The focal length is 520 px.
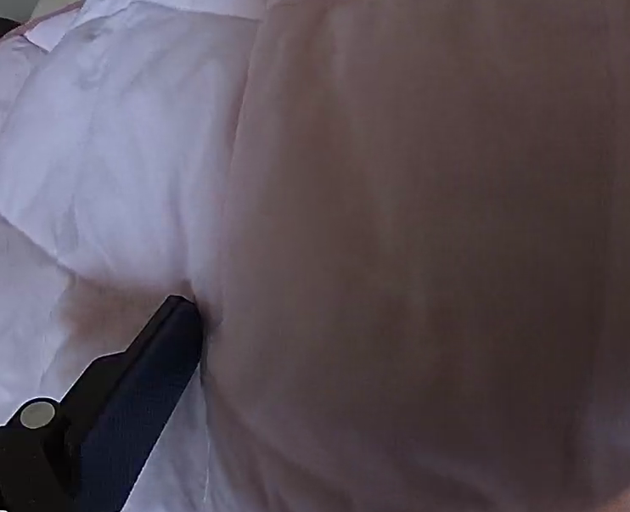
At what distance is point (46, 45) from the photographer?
0.24 meters

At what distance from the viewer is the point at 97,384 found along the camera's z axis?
0.08 meters

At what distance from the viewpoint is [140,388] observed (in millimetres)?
88

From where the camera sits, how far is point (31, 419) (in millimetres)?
72

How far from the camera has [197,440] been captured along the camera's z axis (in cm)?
10.6
